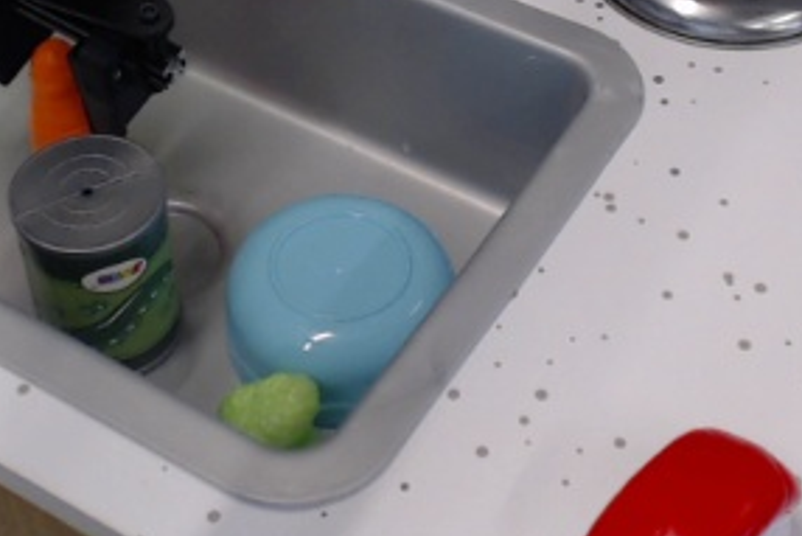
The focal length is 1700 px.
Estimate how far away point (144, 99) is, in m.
0.537
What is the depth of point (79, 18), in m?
0.500
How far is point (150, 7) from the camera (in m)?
0.479
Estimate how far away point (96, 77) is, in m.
0.495
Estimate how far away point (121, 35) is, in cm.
48.8
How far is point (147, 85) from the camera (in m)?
0.534
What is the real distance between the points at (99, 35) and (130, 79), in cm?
1.9
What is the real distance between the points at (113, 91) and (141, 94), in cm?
3.4
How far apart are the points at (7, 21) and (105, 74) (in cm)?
6.8
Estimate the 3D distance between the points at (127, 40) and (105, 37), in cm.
0.6
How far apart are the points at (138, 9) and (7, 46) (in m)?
0.089
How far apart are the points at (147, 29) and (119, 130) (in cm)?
5.9
